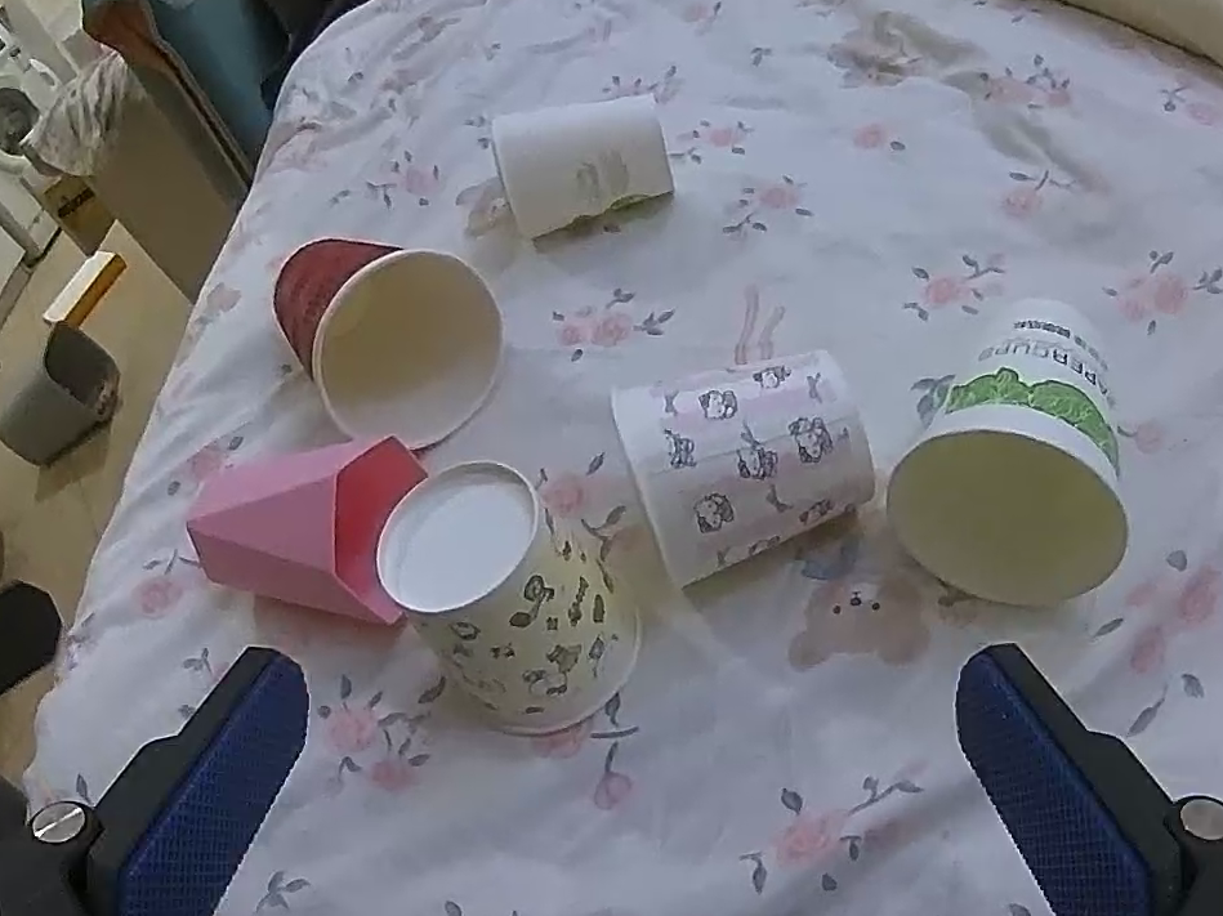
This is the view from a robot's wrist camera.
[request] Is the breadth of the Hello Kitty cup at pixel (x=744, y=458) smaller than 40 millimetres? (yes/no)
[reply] no
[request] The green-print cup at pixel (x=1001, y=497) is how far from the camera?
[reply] 204 millimetres.
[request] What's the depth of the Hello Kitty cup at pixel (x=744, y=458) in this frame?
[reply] Around 232 millimetres.
